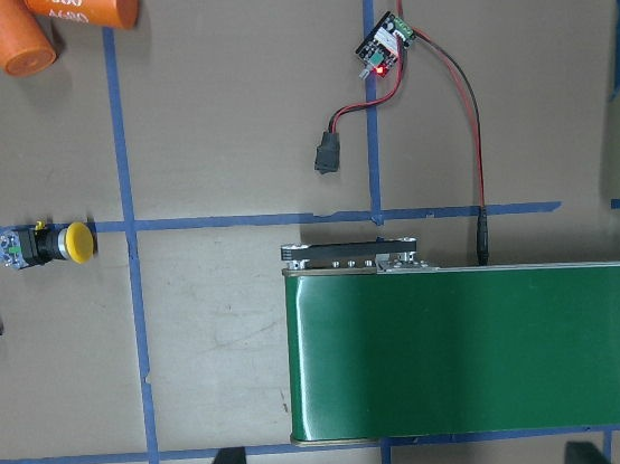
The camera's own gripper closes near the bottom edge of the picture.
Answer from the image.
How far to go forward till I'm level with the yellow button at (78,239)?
For the fingertips to be even with the yellow button at (78,239), the arm must advance 32.1 cm.
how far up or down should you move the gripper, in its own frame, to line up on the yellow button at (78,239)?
The gripper's vertical error to the yellow button at (78,239), expressed in its own frame, is 4.9 cm up.
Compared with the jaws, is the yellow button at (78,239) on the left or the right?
Compared with the jaws, the yellow button at (78,239) is off to the left.
